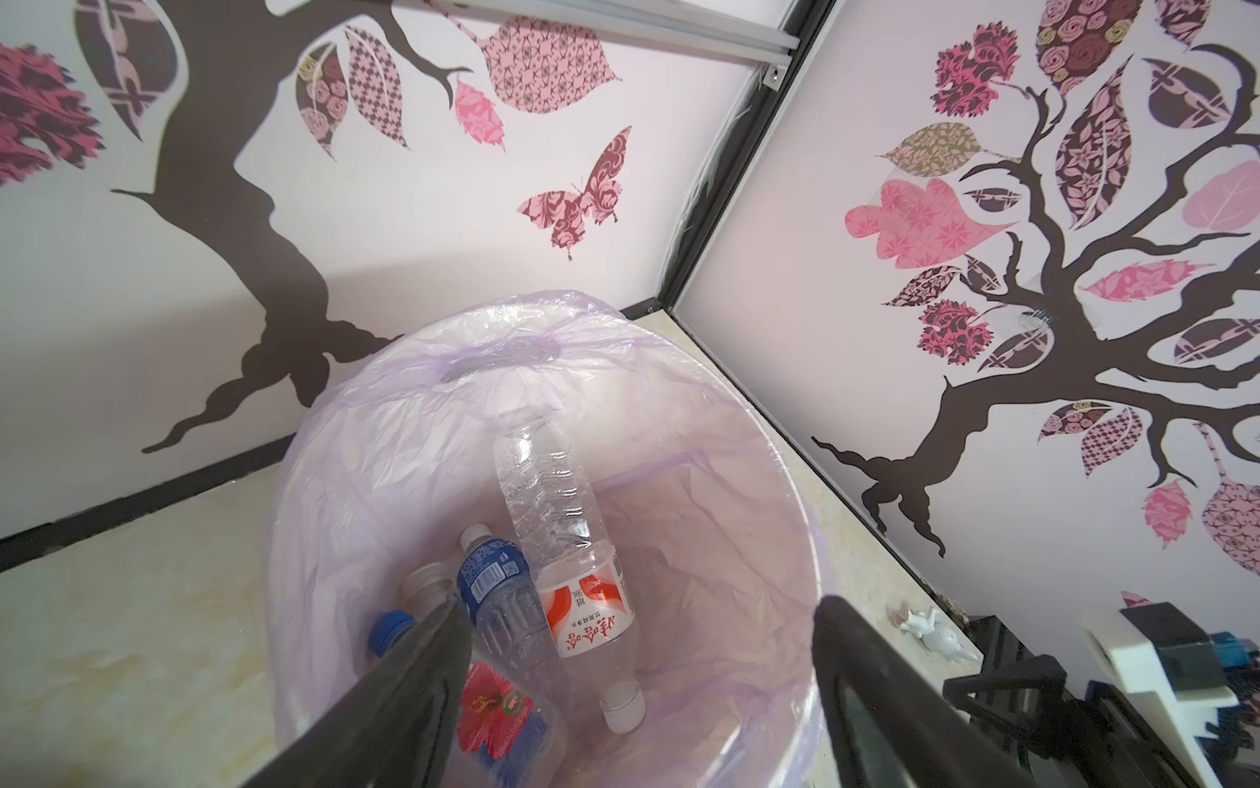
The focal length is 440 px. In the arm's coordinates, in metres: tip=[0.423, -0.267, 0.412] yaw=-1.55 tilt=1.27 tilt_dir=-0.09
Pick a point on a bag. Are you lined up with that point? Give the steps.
Bag: pixel (682, 410)
Going straight down, the gripper lands at: (494, 769)
Gap right in the image ≈ 0.085 m
Gap up in the image ≈ 0.190 m
Image right, in the arm's axes = (cos(yaw), sin(yaw)) = (cos(-1.55), sin(-1.55)) = (0.021, -1.000)
Image up, in the arm's axes = (-sin(yaw), cos(yaw)) = (1.000, 0.021)
Move = gap right * image right + gap up * image up = 0.085 * (0.021, -1.000) + 0.190 * (1.000, 0.021) = (0.192, -0.081) m
New position = tip + move = (0.423, -0.267) + (0.192, -0.081) = (0.615, -0.348) m
Length of the move = sqrt(0.192^2 + (-0.081)^2) = 0.208 m
Lined up (within 0.02 m)? 0.208 >= 0.02, so no
